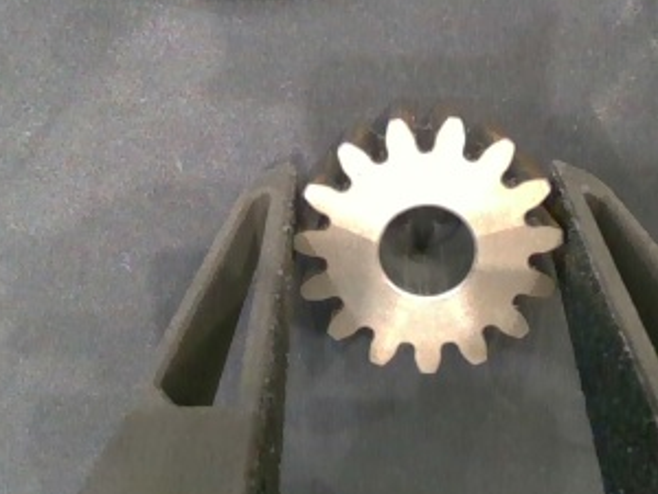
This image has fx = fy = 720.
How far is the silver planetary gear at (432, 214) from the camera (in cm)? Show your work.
True size: about 3.8 cm
Edge pixels: (410, 342), (449, 120)
Size in the image = sqrt((449 - 410)^2 + (342 - 120)^2) = 225 px
Distance from the camera = focal length * true size / size in the image = 720 * 3.8 / 225 = 12.2 cm
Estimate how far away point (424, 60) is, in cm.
12.5
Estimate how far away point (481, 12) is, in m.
0.122
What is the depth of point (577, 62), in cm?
12.3
